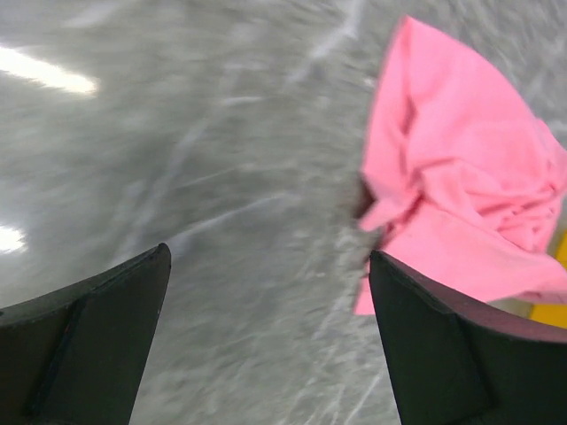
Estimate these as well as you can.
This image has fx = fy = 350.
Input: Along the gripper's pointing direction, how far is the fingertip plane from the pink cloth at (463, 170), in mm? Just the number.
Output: 133
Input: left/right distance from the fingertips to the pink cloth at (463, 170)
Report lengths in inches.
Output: 6.1 right
